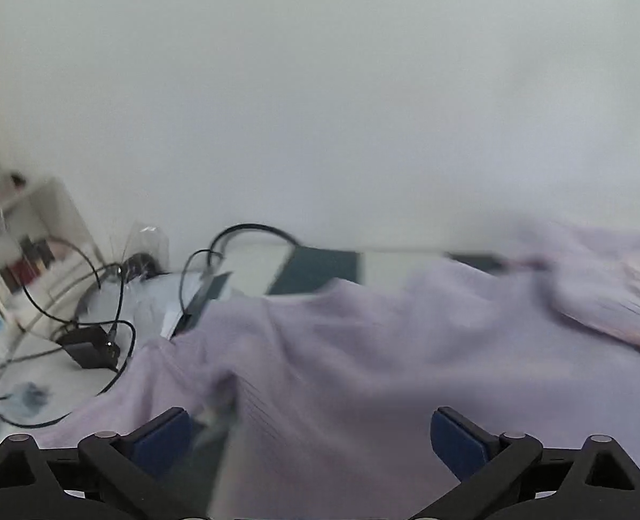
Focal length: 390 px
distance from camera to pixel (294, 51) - 38 cm
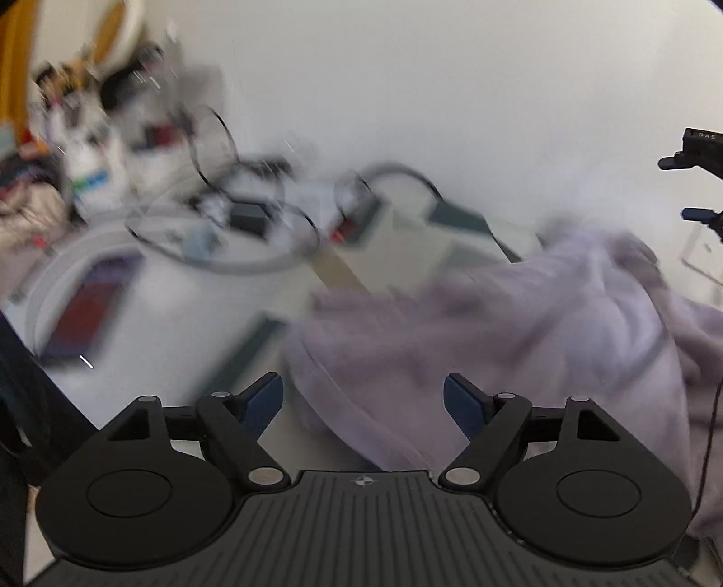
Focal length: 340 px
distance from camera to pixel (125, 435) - 7 cm
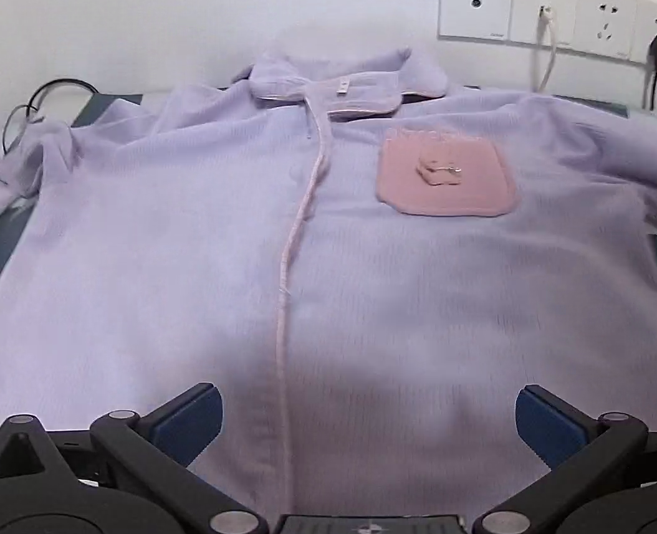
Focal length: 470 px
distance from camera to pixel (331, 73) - 53 cm
